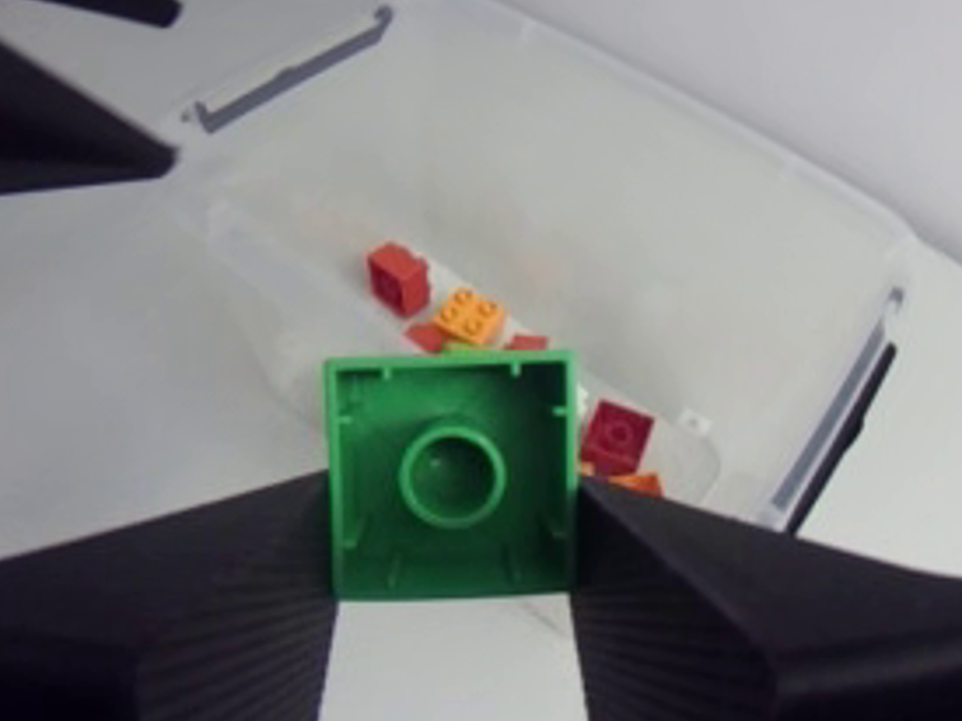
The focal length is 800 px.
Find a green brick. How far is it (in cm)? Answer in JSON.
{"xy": [407, 481], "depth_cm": 9.5}
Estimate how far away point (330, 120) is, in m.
0.392
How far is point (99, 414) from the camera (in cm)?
41.6
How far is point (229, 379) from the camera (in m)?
0.439
